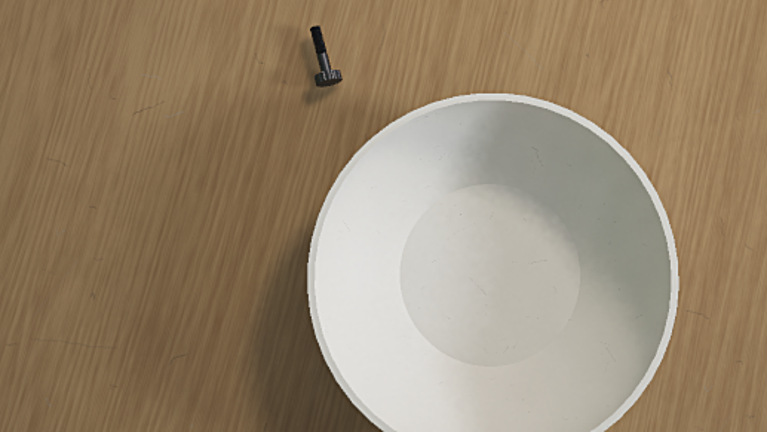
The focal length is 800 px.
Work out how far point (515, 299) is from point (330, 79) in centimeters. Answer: 12.6 centimeters
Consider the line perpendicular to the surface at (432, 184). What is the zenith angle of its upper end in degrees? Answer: 30 degrees
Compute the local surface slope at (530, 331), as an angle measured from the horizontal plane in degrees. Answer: 0 degrees
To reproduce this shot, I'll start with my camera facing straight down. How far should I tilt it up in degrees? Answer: 7 degrees
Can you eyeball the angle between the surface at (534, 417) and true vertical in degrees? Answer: 45 degrees
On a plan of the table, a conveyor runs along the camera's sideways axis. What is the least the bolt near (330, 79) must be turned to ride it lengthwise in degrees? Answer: 75 degrees
